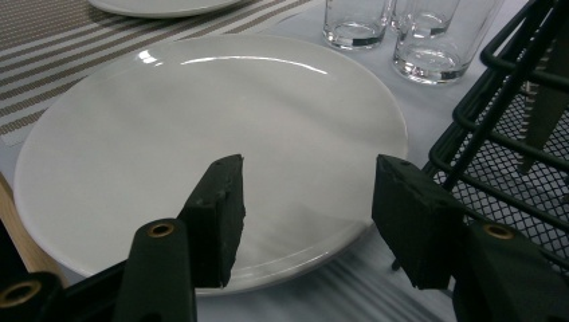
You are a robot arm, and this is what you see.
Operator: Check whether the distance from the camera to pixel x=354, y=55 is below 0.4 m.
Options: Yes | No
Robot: Yes
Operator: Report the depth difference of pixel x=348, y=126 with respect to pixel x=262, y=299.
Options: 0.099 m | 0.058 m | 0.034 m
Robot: 0.058 m
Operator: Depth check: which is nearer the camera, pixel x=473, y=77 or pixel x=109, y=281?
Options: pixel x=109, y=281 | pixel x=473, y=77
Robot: pixel x=109, y=281
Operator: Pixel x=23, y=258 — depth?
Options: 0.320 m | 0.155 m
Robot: 0.155 m
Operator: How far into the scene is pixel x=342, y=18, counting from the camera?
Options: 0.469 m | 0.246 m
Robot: 0.246 m
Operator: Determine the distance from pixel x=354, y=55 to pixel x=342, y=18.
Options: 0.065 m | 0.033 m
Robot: 0.033 m
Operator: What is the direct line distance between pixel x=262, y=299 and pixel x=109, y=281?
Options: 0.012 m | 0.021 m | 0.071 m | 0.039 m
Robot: 0.071 m
